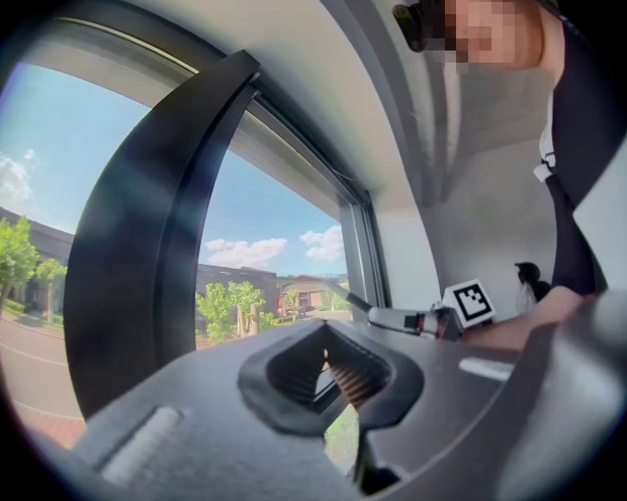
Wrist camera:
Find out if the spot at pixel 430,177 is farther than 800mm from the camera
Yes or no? Yes.
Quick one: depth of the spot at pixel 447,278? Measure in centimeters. Around 117.6cm.
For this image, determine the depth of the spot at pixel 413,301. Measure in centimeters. Around 64.9cm.
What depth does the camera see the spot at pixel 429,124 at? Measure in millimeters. Around 552mm.
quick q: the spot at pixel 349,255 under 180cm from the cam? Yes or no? Yes.
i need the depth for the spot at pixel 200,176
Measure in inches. Around 5.6in.
